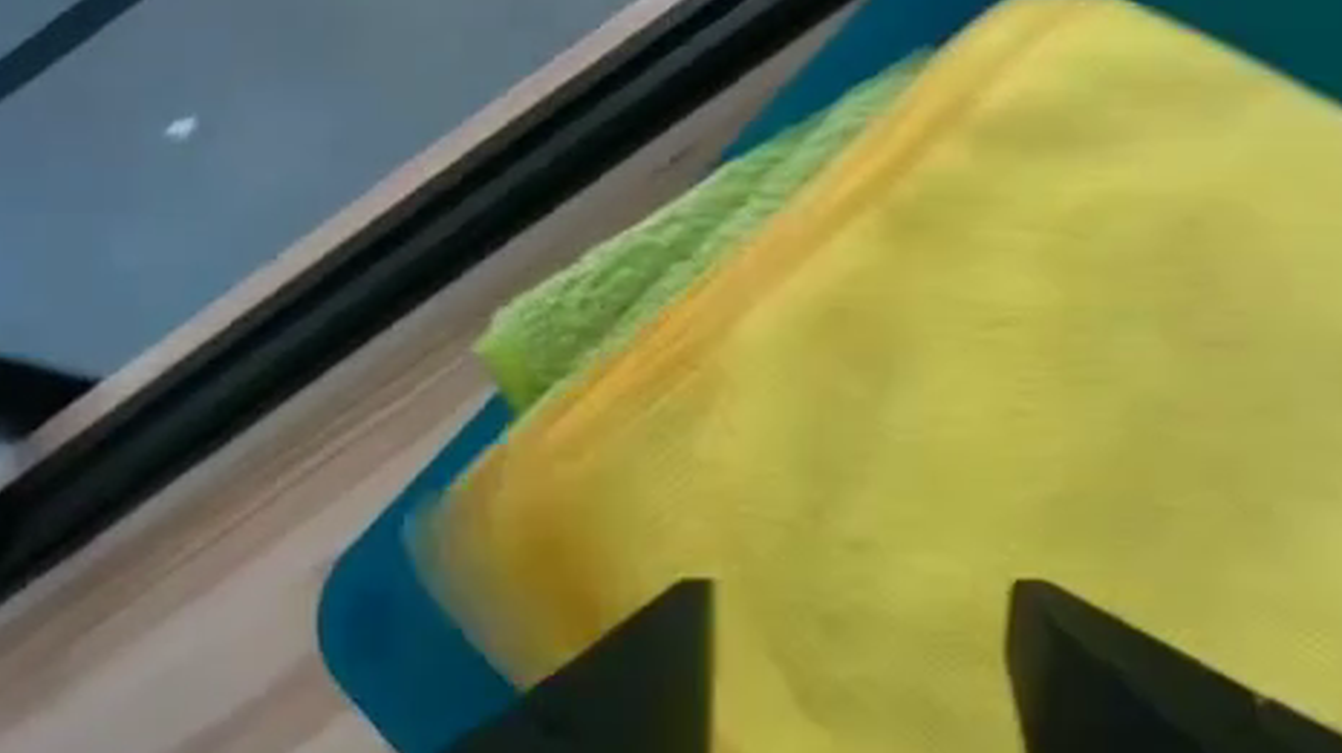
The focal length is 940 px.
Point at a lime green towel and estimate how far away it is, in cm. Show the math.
Location: (645, 269)
Edges: (495, 375), (924, 53)
Apparent span = sqrt((924 - 495)**2 + (375 - 53)**2) = 536 px
Actual span ~ 13.8 cm
Depth = focal length * actual span / apparent span = 940 * 13.8 / 536 = 24.2 cm
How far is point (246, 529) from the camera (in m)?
0.287
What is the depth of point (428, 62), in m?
1.292
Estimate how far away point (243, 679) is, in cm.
27.7
